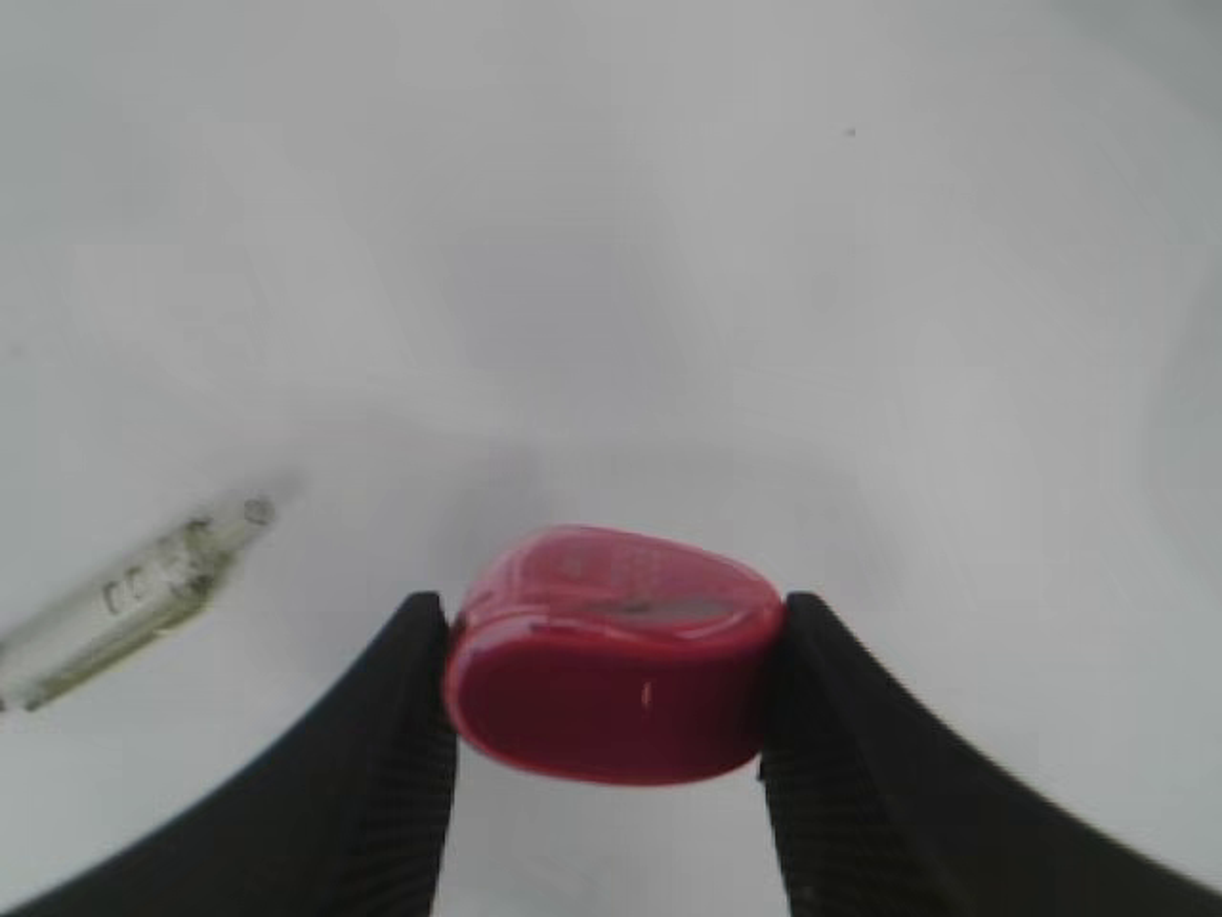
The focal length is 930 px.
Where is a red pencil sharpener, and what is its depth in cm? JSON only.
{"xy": [608, 654], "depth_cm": 10.2}
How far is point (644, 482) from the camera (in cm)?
18.6
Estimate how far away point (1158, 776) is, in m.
0.204
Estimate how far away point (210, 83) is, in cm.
16.8
